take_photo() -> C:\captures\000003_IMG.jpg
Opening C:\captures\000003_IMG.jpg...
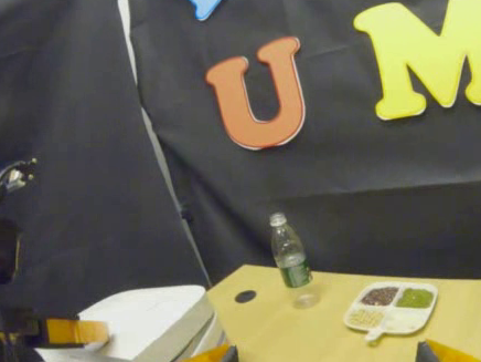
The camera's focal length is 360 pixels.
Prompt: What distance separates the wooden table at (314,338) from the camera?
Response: 56.1 centimetres

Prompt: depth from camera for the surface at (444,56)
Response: 60.5 centimetres

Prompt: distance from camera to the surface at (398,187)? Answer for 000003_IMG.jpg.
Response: 72.5 centimetres

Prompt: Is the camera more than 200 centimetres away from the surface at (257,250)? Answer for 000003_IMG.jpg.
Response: nope

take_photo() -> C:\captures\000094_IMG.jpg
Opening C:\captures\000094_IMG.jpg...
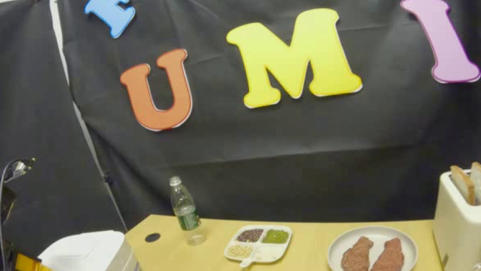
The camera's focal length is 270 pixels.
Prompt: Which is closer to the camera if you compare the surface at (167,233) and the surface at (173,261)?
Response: the surface at (173,261)

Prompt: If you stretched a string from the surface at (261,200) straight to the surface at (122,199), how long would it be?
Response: 64.1 centimetres

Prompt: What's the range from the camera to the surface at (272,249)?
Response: 56.4 centimetres

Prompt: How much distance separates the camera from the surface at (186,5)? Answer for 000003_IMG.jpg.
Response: 96.8 centimetres

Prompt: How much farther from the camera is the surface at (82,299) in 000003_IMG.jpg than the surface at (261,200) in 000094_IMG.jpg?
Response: 39.1 centimetres

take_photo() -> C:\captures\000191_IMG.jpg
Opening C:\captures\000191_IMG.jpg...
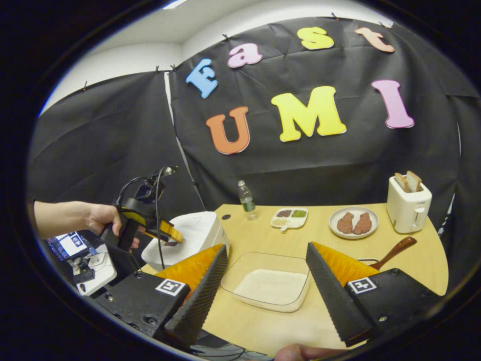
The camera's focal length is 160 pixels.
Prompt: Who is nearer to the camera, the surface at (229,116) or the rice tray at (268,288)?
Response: the rice tray at (268,288)

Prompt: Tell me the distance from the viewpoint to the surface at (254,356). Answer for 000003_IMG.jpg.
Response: 56.0 centimetres

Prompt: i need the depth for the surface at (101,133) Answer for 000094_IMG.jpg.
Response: 97.8 centimetres

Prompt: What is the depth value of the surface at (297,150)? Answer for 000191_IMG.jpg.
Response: 79.5 centimetres

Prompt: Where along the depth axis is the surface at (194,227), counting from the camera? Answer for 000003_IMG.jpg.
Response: 118.3 centimetres

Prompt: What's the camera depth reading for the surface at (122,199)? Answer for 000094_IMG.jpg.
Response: 104.4 centimetres

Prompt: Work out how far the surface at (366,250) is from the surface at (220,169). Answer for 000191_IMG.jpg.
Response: 93.5 centimetres

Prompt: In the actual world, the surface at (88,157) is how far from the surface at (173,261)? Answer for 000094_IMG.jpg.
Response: 63.6 centimetres

